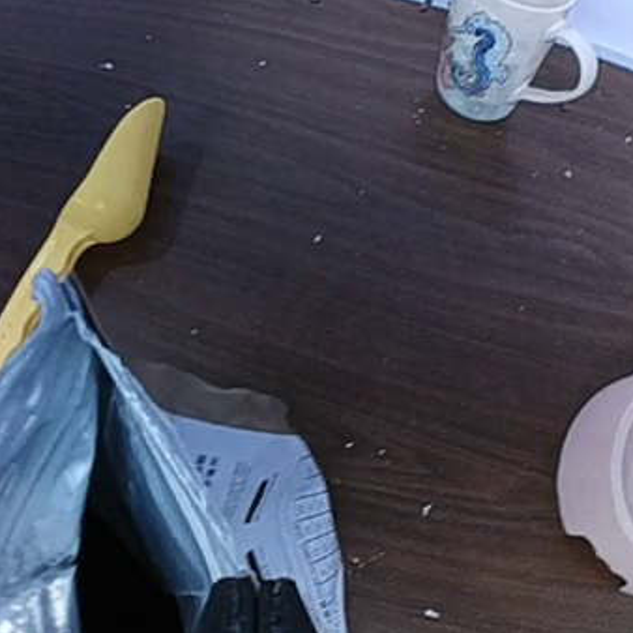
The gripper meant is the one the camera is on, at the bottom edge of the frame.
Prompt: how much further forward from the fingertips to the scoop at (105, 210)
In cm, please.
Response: 34.3 cm

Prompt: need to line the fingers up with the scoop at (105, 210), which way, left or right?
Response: left

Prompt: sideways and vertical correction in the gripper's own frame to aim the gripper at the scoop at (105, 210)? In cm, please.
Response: 9.8 cm to the left; 5.1 cm down

